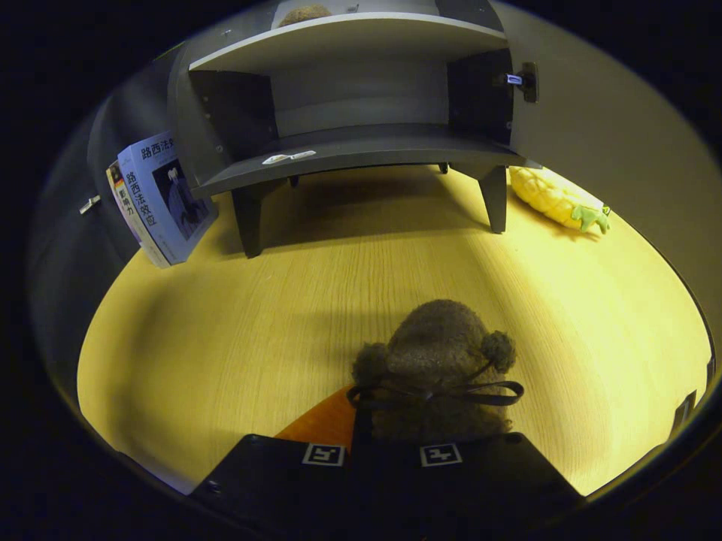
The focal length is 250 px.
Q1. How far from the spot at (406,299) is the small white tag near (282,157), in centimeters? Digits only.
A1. 21.7

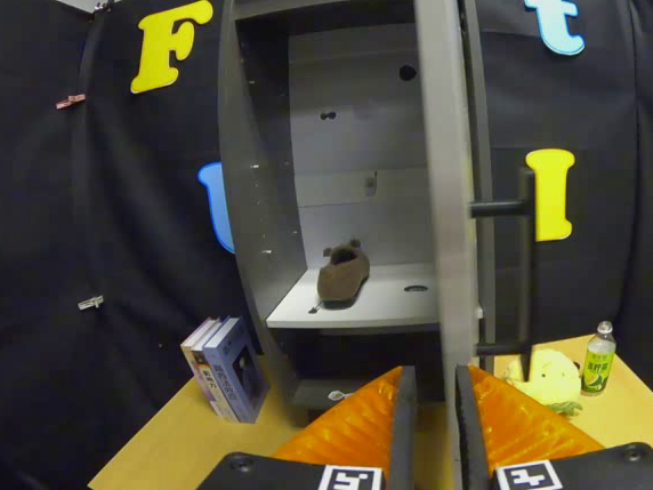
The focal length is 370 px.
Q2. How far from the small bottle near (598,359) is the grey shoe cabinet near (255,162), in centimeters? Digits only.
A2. 74.9

